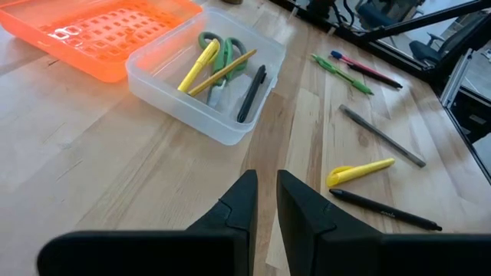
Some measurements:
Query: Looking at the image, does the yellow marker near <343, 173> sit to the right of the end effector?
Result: yes
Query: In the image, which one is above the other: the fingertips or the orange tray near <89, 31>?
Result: the orange tray near <89, 31>
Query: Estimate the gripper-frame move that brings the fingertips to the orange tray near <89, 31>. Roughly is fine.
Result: left: 19 cm, up: 8 cm and forward: 21 cm
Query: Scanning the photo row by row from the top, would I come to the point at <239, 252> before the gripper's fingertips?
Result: no
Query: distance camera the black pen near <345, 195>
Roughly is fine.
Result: 26 cm
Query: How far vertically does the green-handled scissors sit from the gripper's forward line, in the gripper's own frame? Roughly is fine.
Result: up: 4 cm
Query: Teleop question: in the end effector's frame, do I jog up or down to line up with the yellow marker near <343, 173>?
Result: down
